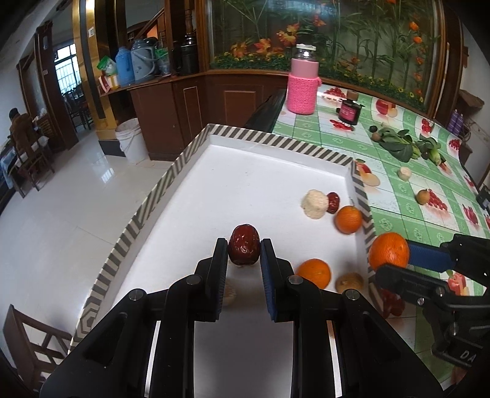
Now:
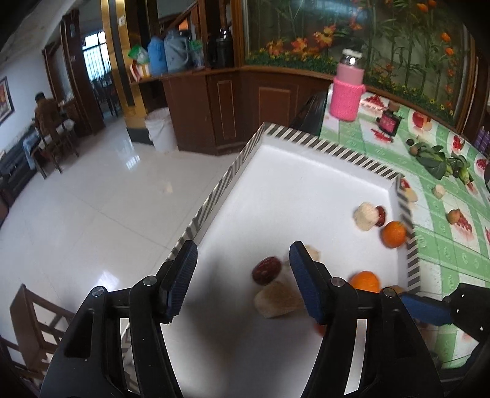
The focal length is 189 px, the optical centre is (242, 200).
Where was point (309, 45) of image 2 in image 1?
[272, 45]
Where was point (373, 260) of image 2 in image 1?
[325, 248]
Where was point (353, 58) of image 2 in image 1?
[306, 51]
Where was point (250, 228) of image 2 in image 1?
[192, 224]
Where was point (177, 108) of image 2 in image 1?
[145, 117]
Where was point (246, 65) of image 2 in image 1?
[211, 69]
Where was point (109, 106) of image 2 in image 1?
[81, 119]
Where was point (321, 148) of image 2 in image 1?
[267, 141]
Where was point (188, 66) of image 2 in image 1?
[154, 74]
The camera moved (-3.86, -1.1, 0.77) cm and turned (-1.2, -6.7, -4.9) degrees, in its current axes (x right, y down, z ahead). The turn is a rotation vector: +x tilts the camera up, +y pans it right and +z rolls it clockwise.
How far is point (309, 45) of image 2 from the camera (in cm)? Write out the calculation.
Match in image 1: (272, 45)
Lens distortion: too large to triangulate
Depth by eye ≈ 85.1 cm
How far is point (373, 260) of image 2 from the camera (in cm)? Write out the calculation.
Match in image 1: (325, 248)
Lens distortion: too large to triangulate
Depth by eye ≈ 16.2 cm
